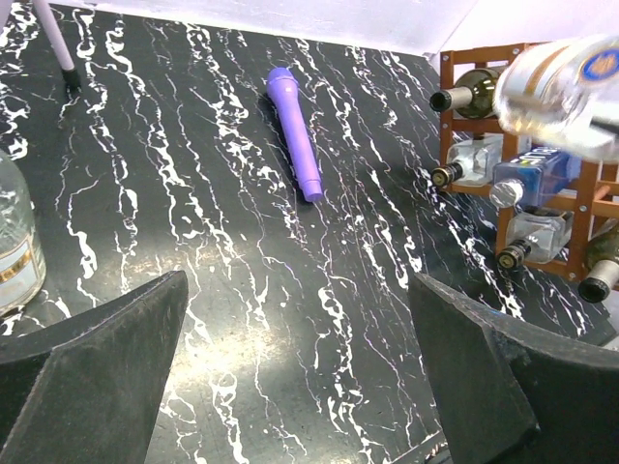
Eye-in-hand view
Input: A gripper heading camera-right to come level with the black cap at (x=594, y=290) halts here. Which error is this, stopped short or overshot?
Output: Stopped short.
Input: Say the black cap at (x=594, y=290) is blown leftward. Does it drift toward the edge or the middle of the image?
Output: The middle.
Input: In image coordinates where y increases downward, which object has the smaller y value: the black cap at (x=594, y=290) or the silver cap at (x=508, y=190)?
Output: The silver cap.
